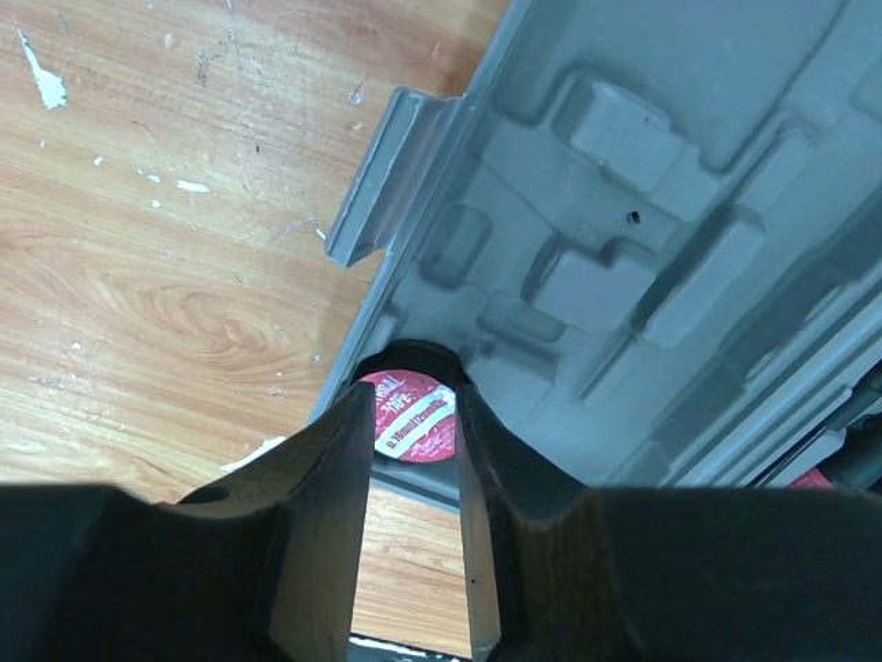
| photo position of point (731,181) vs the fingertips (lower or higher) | higher |
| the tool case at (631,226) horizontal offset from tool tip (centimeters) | 5.9 right |
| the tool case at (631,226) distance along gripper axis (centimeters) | 3.3 |
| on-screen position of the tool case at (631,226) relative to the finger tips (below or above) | above |
